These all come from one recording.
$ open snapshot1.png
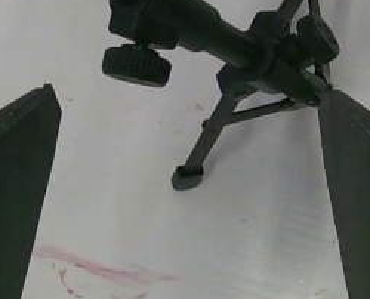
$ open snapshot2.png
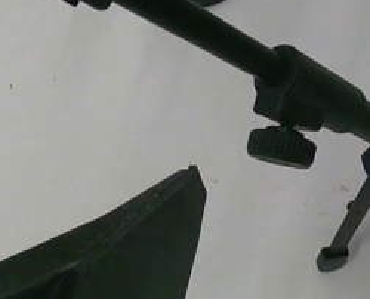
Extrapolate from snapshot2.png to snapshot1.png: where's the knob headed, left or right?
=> left
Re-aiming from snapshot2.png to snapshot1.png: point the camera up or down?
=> down
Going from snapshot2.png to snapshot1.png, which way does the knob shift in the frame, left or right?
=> left
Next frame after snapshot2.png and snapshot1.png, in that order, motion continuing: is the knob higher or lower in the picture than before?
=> higher
